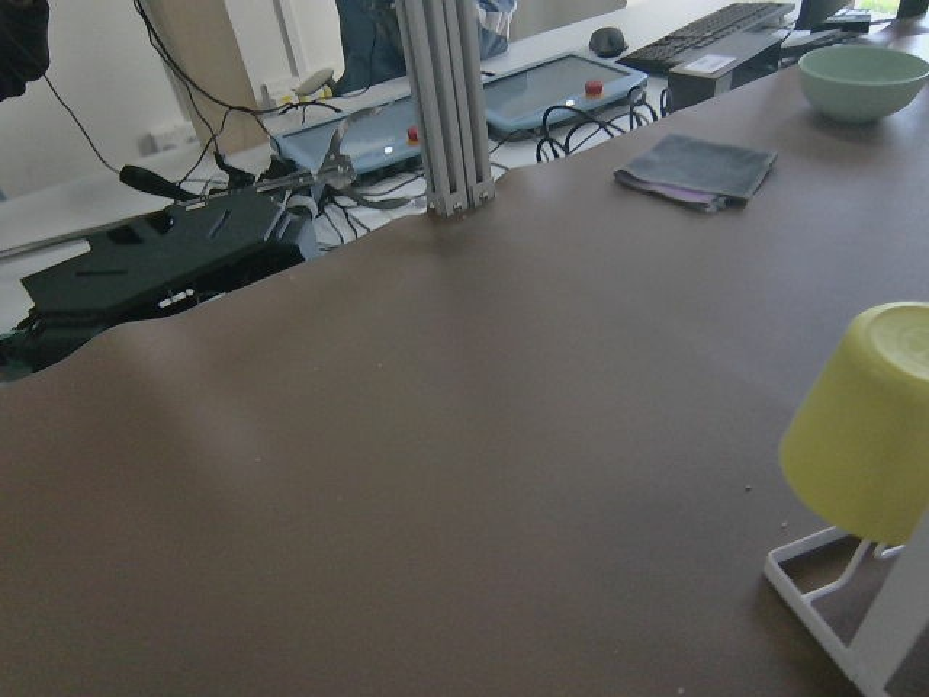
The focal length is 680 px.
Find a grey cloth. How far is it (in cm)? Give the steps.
Location: (704, 174)
Opposite edges: (633, 160), (760, 185)
Size in pixels = sqrt((760 - 633)^2 + (185 - 160)^2) = 129 px
Real size: about 12.7 cm
Distance from the camera = focal length * real size / size in pixels = 680 * 12.7 / 129 = 66.9 cm
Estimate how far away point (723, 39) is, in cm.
114.8
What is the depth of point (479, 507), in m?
0.41
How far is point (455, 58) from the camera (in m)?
0.59
